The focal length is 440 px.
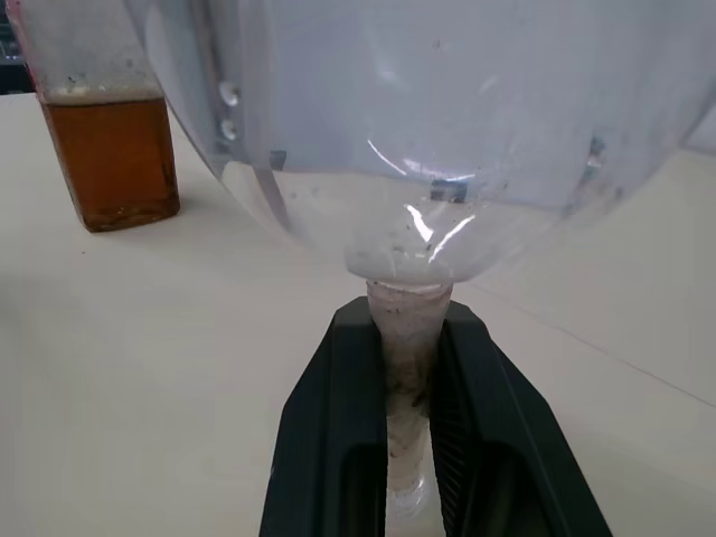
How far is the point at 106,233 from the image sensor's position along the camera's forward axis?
0.793ft

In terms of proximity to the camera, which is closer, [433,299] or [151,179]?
[433,299]

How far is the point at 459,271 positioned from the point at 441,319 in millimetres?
11

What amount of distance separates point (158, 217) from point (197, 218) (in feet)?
0.073

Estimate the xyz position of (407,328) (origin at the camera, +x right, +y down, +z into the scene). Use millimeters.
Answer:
(9, 10, 72)

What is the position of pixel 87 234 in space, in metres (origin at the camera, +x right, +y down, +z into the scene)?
(-0.147, -0.019, 0.242)

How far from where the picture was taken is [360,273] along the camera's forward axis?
0.069 metres

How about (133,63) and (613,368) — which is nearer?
(613,368)

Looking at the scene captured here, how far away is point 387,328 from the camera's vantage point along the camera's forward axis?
0.073m

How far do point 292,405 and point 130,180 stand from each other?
0.230 metres

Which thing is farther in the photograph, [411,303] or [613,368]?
[613,368]

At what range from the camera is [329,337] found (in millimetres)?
74

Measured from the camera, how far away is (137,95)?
9.24 inches

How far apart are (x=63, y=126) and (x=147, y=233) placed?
65mm

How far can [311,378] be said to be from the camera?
0.066 m

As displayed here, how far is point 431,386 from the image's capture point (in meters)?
0.078

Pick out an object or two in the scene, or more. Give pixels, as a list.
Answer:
- drink (112, 162)

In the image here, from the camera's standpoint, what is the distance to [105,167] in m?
0.239
